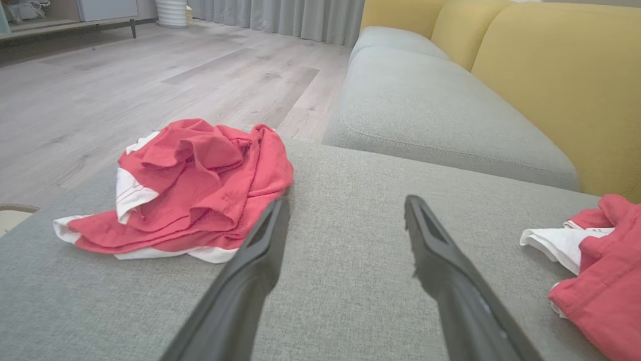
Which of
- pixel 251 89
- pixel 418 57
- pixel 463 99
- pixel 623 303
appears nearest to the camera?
pixel 623 303

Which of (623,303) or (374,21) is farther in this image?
(374,21)

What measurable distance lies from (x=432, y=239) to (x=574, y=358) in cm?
21.2

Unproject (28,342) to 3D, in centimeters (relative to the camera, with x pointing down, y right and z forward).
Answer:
(9.7, -17.6, 17.9)

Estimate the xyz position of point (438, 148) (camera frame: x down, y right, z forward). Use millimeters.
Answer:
(-65, 237, 573)

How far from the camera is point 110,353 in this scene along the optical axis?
177mm

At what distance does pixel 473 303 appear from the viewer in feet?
0.206

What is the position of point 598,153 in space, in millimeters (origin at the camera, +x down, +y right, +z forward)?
(-60, 610, 581)

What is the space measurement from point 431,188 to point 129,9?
271.8 cm

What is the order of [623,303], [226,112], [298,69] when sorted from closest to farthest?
1. [623,303]
2. [226,112]
3. [298,69]

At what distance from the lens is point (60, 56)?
1.775 meters

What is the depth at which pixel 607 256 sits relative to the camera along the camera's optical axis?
0.664 ft

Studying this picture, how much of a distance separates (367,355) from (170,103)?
1.491 m

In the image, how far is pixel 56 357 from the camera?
17.3 centimetres

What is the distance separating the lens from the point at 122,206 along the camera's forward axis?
0.748 ft

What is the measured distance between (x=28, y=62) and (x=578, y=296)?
2.412m

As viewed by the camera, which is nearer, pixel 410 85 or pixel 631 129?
pixel 631 129

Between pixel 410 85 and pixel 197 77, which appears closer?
pixel 410 85

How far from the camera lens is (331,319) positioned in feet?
0.658

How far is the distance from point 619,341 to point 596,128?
642 millimetres

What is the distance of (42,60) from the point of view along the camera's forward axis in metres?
1.692

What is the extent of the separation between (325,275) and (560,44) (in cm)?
100.3

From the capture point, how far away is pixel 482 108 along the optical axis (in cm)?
72.0
